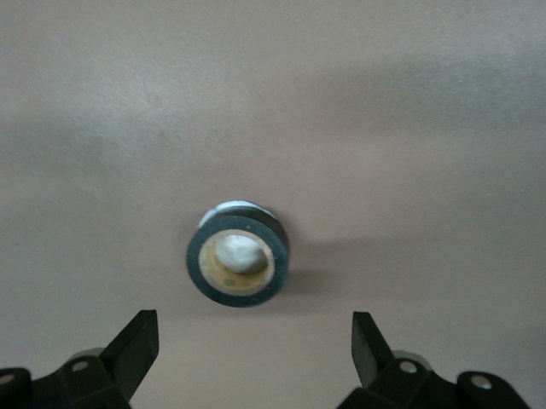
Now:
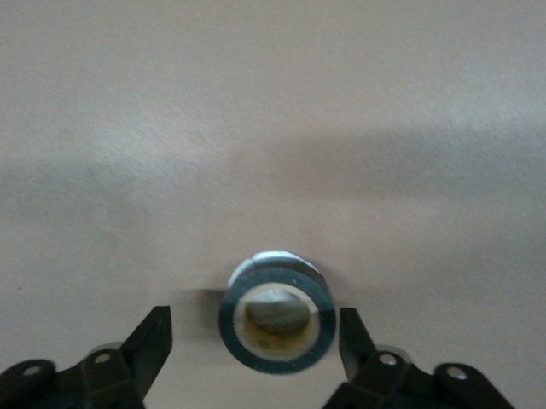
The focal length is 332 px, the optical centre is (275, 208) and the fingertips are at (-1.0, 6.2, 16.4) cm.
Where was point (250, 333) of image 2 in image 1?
[216, 273]
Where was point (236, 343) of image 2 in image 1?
[203, 282]
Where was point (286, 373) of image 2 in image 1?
[248, 306]
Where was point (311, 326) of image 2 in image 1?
[268, 266]
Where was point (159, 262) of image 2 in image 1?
[134, 215]
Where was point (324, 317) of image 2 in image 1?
[278, 258]
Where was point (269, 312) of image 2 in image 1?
[234, 255]
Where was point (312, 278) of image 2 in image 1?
[265, 223]
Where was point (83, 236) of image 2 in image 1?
[64, 195]
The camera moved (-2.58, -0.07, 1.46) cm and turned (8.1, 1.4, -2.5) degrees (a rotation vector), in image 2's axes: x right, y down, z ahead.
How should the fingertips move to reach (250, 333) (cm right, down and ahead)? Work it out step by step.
Same point in image 1: (216, 273)
Lens distortion: small
Corrected for the turn = (216, 273) rotated by (-8.1, -1.4, 2.5) degrees = (201, 321)
Shift in x = 201 - 250 = -49 px
Pixels from centre = 201 - 275 = -74 px
Depth = (focal length * move right - pixels from centre * move ahead) / shift = (332 * (-2.58) - (-74) * 1.46) / (-49) = (-856.56 - (-108.04)) / (-49) = -748.52 / (-49) = 15.3 cm
Right of the camera = (x - centre x) * depth / focal length = (250 - 275) * 15.3 / 332 = -1.2 cm
Down from the camera = (y - centre y) * depth / focal length = (333 - 208) * 15.3 / 332 = 5.8 cm
Offset = (right, down, depth) - fingertips = (-1.2, 5.8, 15.3) - (-1.0, 6.2, 16.4) = (-0.2, -0.4, -1.1) cm
Between the fingers? yes
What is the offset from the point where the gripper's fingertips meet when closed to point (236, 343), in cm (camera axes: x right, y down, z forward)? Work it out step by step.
Same point in image 1: (203, 282)
Lens distortion: small
Corrected for the turn = (203, 282) rotated by (-8.1, -1.4, 2.5) degrees = (187, 330)
Shift in x = 187 - 236 = -49 px
Pixels from centre = 187 - 275 = -88 px
Depth = (focal length * move right - pixels from centre * move ahead) / shift = (332 * (-2.58) - (-88) * 1.46) / (-49) = (-856.56 - (-128.48)) / (-49) = -728.08 / (-49) = 14.9 cm
Right of the camera = (x - centre x) * depth / focal length = (236 - 275) * 14.9 / 332 = -1.8 cm
Down from the camera = (y - centre y) * depth / focal length = (343 - 208) * 14.9 / 332 = 6.1 cm
Offset = (right, down, depth) - fingertips = (-1.8, 6.1, 14.9) - (-1.0, 6.2, 16.4) = (-0.8, -0.1, -1.5) cm
Between the fingers? yes
